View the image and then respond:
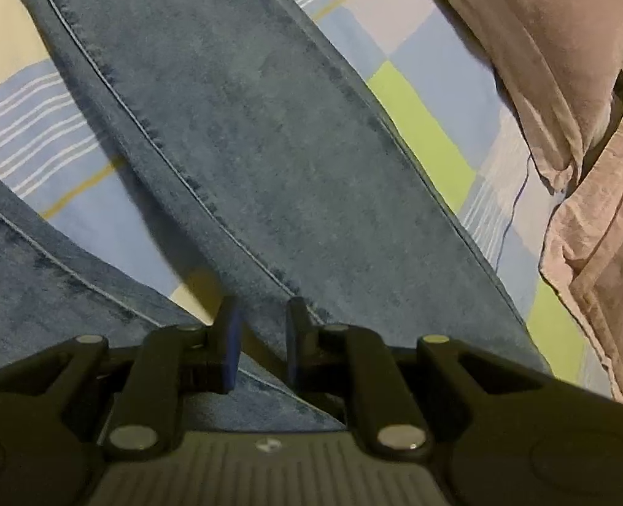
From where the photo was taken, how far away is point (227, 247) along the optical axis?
0.763 ft

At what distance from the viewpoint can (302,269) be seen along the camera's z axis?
263mm

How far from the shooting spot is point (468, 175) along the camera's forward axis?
42.4cm

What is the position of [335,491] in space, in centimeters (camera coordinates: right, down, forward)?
(0.4, 3.2, 5.5)

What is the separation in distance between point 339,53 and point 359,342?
306 millimetres

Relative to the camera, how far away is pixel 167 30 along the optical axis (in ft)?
0.82

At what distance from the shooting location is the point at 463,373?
0.273ft

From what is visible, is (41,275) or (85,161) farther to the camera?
(85,161)

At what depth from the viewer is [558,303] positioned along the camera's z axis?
489 mm

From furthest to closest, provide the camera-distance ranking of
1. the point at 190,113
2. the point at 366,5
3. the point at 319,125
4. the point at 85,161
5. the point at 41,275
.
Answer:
the point at 366,5 → the point at 319,125 → the point at 190,113 → the point at 85,161 → the point at 41,275

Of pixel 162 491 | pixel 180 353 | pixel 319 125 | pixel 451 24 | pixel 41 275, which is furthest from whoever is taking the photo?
pixel 451 24

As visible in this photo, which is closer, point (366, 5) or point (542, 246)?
point (366, 5)

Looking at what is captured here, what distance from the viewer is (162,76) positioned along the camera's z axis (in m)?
0.24

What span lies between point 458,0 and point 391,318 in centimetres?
38.8

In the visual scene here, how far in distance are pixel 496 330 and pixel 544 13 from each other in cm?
35.3

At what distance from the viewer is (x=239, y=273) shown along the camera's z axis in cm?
23.2

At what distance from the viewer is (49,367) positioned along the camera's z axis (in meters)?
0.08

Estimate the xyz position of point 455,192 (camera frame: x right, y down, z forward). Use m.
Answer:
(0.133, -0.052, 0.406)

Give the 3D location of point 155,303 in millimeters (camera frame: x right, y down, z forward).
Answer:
(-70, 25, 202)

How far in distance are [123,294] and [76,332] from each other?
0.03m

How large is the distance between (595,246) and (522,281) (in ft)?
0.48

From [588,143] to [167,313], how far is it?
0.55 metres
